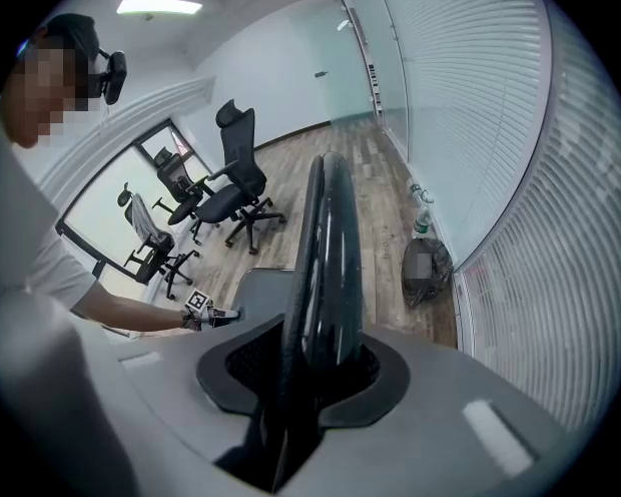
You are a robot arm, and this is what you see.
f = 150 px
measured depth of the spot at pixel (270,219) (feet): 4.7
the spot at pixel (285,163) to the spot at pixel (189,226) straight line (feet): 6.1
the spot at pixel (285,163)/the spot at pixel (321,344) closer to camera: spot at pixel (321,344)
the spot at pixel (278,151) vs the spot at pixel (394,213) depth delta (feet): 4.7
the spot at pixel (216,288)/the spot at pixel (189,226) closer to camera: spot at pixel (216,288)
